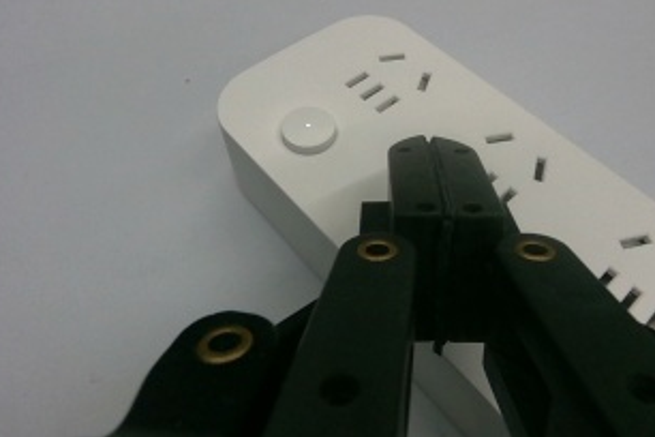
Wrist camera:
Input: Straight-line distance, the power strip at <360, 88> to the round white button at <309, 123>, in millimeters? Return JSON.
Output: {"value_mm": 20}
